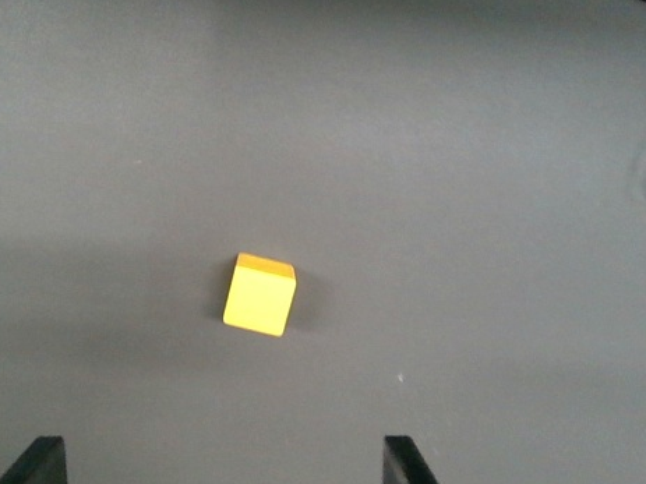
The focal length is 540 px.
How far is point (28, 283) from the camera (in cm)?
49.5
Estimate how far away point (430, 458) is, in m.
0.530
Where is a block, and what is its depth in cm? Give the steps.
Position in the image: (260, 295)
Endpoints: (228, 287), (293, 303)
Size in pixels = √((293 − 228)² + (303 − 287)²) = 67 px
Physical size ≈ 5.5 cm
Depth = focal length × physical size / size in pixels = 540 × 5.5 / 67 = 44.3 cm
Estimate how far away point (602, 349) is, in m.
0.500
